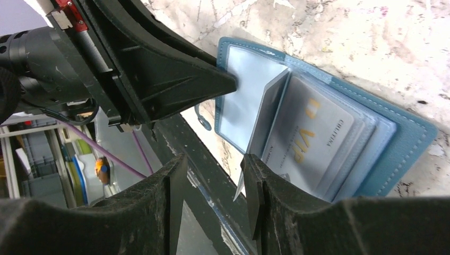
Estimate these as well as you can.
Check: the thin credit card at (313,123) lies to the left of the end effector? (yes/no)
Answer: no
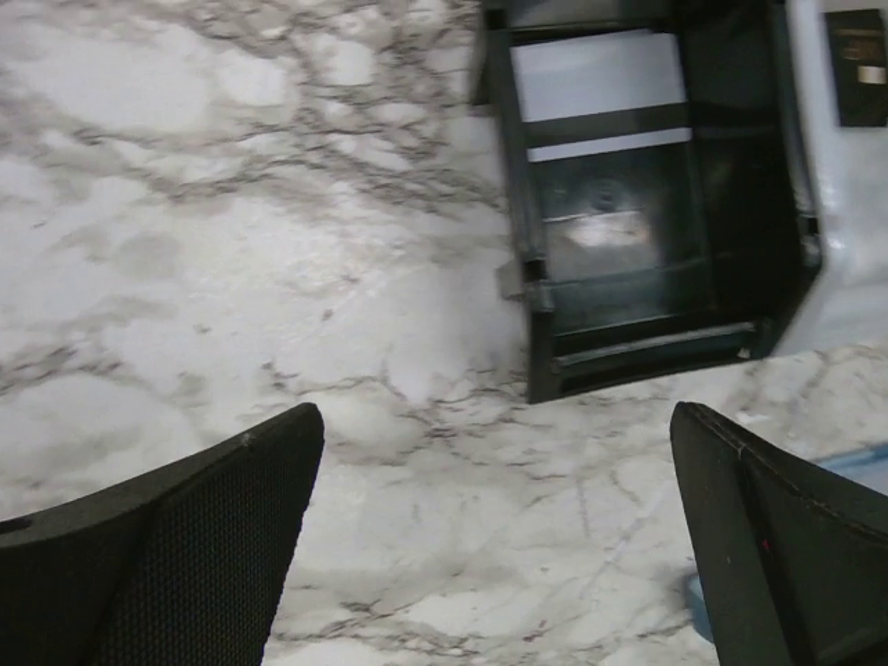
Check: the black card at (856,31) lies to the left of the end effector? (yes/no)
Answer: no
